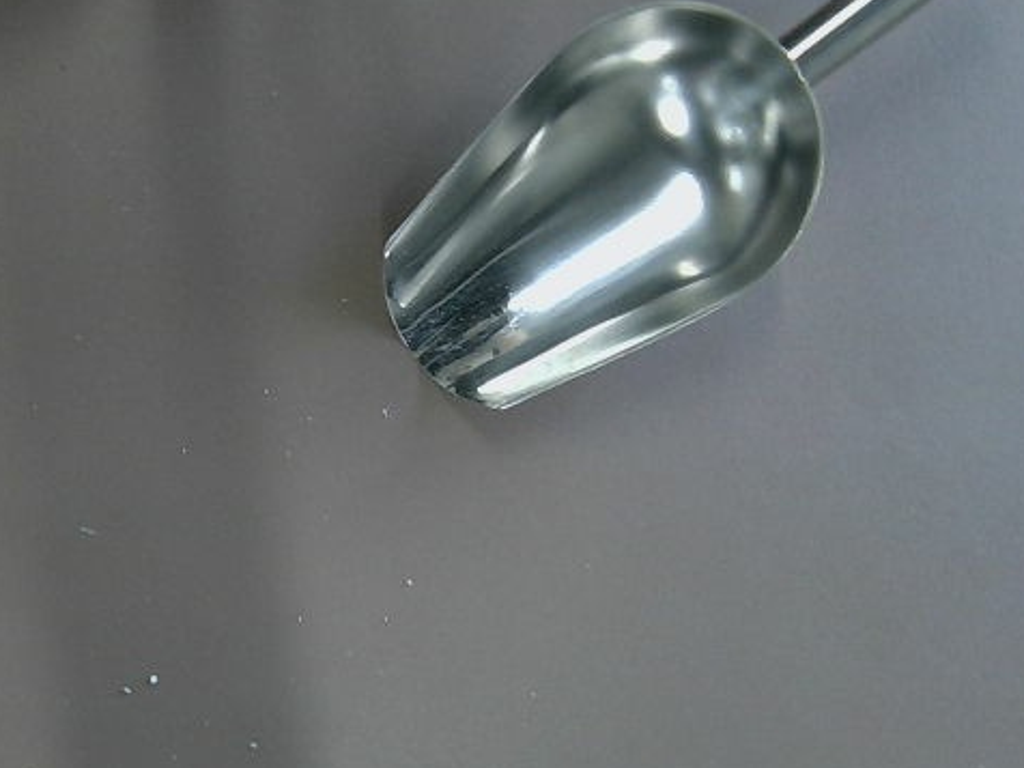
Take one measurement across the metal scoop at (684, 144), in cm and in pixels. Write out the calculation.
Real size ~ 9.8 cm
Endpoints: (580, 40), (788, 248)
Apparent size = sqrt((788 - 580)**2 + (248 - 40)**2) = 294 px
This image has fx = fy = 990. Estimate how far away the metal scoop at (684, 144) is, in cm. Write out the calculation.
Depth = focal length * real size / apparent size = 990 * 9.8 / 294 = 33.0 cm
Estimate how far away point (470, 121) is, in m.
0.357
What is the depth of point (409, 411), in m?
0.365
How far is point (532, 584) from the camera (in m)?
0.367
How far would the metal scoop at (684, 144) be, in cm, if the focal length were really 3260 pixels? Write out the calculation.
Depth = focal length * real size / apparent size = 3260 * 9.8 / 294 = 108.7 cm
